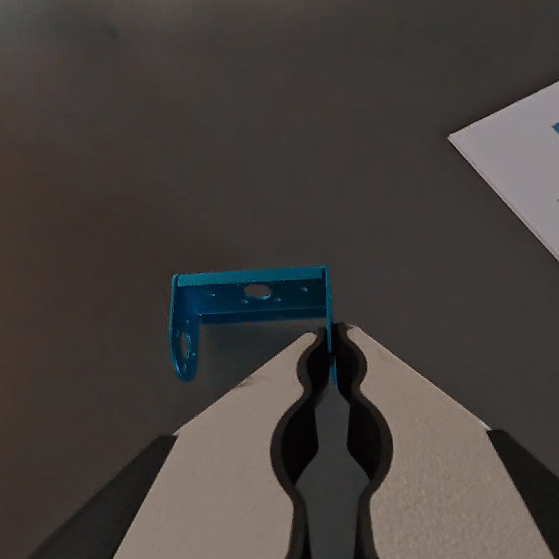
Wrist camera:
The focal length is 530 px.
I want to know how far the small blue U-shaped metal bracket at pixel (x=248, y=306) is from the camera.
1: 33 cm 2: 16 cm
2
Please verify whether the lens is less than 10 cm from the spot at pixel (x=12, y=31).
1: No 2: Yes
1
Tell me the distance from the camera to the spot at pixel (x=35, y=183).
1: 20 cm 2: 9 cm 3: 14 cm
1
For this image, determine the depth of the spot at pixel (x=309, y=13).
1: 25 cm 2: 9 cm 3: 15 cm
1
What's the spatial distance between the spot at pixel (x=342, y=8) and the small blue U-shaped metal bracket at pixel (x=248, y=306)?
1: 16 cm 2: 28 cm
1
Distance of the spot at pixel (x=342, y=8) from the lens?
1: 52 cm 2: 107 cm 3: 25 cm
3
